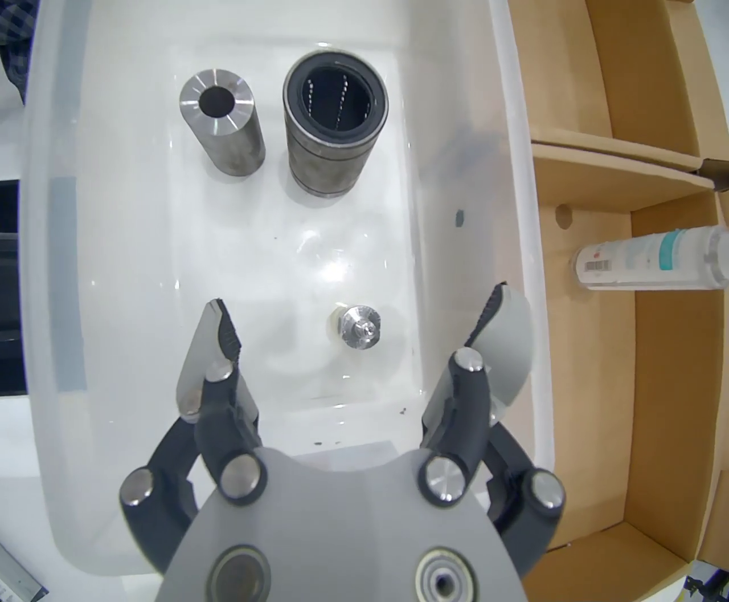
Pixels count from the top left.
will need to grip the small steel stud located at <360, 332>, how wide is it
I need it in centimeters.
2.6 centimeters
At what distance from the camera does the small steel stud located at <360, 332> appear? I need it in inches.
6.2 inches
